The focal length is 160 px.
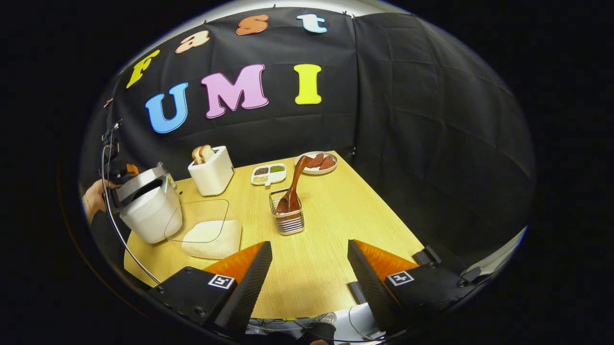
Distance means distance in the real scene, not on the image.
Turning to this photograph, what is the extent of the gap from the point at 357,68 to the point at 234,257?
1.160 m

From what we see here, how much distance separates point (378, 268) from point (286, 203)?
0.323 m

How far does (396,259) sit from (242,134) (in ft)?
2.927

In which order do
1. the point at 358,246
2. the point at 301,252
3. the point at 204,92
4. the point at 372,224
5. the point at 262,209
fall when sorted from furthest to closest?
the point at 204,92
the point at 262,209
the point at 372,224
the point at 301,252
the point at 358,246

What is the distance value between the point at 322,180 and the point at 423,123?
0.574 meters

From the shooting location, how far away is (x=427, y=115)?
488 mm

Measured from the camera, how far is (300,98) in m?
0.771

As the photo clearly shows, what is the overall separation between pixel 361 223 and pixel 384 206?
111 millimetres

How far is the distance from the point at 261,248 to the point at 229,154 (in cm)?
84.3

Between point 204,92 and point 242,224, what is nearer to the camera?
point 242,224

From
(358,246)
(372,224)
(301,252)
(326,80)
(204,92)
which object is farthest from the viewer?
(326,80)

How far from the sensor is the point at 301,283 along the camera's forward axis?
0.255 meters

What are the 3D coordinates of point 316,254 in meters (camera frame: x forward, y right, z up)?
(0.327, 0.022, -0.213)

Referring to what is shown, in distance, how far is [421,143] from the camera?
57.0 centimetres

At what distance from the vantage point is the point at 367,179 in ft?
3.329

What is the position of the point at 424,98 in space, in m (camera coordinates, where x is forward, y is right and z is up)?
(0.460, 0.542, 0.405)

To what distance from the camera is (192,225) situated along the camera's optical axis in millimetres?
397

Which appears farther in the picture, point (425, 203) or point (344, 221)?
point (425, 203)

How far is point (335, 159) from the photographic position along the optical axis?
27.79 inches

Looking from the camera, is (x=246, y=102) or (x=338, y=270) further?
(x=246, y=102)

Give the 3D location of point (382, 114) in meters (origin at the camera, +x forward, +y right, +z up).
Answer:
(0.746, 0.430, 0.401)

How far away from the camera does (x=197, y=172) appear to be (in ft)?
1.622

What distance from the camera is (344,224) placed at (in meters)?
0.402
